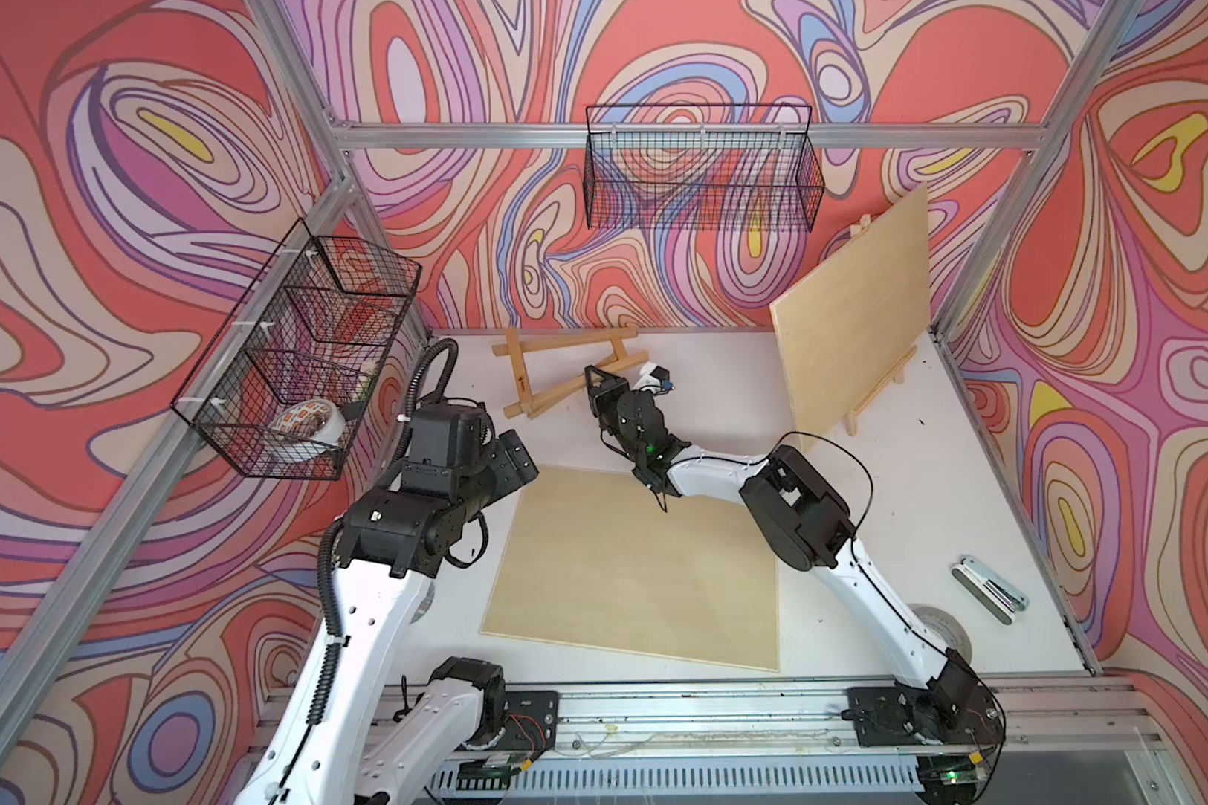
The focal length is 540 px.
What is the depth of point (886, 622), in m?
0.650
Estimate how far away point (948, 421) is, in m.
1.076
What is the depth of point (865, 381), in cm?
101.7
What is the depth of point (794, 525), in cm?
63.5
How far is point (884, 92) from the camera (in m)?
0.891
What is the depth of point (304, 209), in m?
0.862
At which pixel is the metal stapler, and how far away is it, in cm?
(990, 588), 84.1 cm
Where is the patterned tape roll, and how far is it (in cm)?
(323, 420), 72.8 cm
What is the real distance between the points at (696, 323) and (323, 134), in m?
0.780
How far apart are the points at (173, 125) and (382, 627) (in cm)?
63.3
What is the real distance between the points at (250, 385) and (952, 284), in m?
1.280
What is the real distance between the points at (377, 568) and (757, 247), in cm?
90.3
